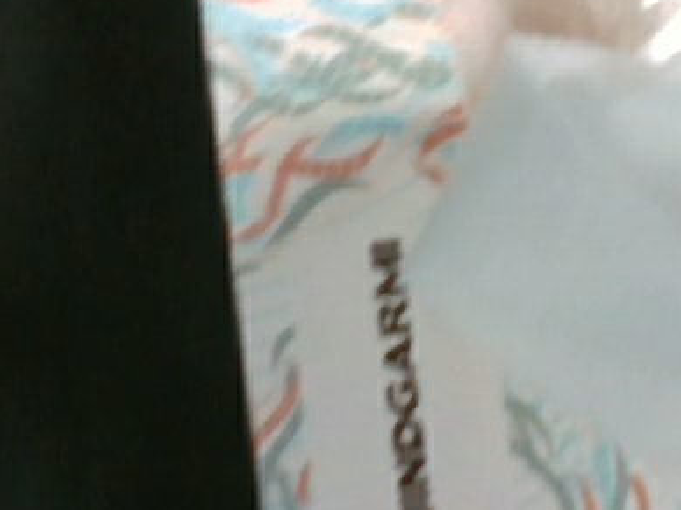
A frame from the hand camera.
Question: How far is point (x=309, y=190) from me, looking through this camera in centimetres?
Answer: 12.2

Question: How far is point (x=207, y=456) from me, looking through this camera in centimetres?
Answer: 21.8

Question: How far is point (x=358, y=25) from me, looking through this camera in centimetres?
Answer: 12.2

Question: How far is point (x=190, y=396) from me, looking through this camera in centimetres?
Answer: 21.8

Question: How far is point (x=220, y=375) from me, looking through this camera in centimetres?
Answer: 21.8

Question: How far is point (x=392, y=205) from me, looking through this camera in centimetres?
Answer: 12.1

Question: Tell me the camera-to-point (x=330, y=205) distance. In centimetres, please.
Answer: 12.2

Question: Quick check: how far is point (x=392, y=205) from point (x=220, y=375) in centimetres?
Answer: 10.5

